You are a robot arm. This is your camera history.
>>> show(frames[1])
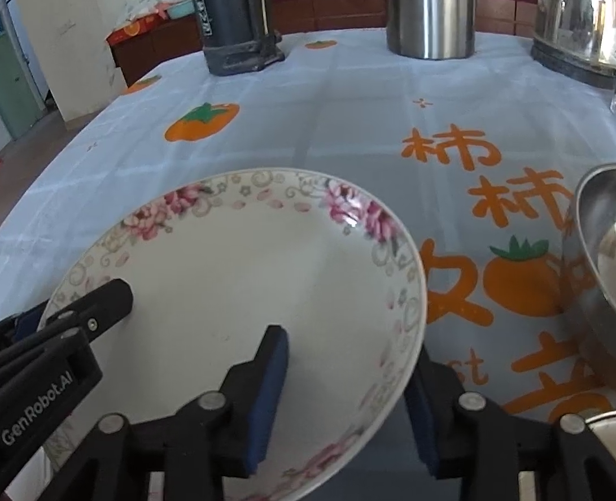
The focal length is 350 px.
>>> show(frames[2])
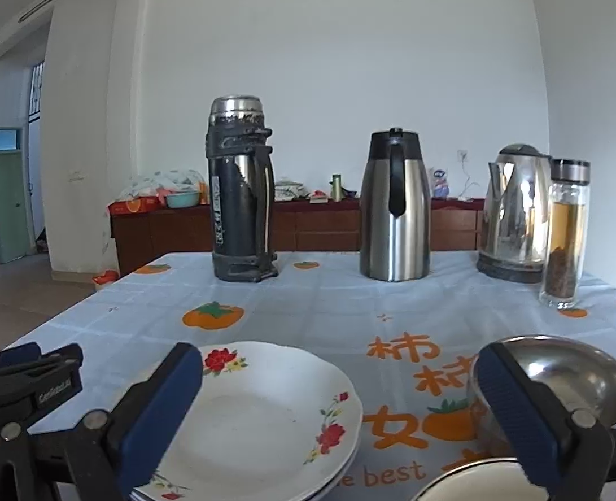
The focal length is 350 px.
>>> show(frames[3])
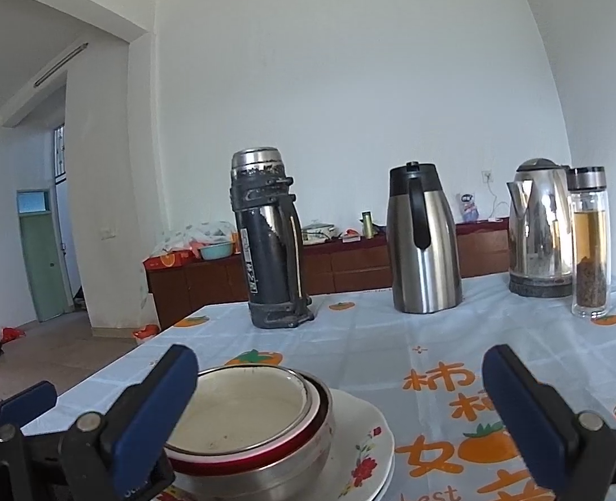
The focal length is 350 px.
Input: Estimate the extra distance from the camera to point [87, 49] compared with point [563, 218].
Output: about 106.6 inches
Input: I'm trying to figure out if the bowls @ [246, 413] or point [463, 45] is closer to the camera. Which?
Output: the bowls @ [246, 413]
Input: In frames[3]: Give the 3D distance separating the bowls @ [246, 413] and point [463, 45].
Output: about 117.7 inches
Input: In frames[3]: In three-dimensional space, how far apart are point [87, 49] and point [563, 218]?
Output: about 194.8 inches
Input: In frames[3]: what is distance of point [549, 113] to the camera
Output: about 83.9 inches
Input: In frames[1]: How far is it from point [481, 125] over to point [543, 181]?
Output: about 3.3 inches
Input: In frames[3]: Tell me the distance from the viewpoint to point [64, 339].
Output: about 138.5 inches
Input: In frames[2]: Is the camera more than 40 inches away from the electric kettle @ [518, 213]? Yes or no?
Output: no
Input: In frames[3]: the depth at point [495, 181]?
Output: about 92.1 inches
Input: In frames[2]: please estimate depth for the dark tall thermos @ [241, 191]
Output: about 23.0 inches
